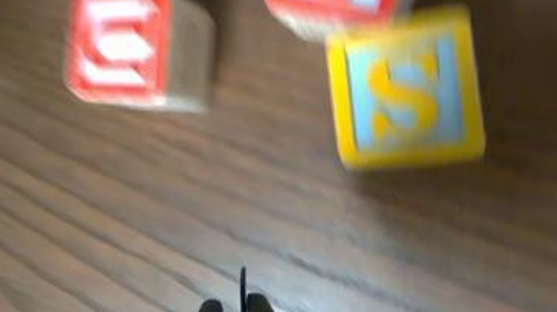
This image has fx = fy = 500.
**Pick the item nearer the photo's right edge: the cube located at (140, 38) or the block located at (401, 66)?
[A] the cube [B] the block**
[B] the block

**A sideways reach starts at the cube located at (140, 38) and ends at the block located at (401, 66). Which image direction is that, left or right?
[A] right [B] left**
[A] right

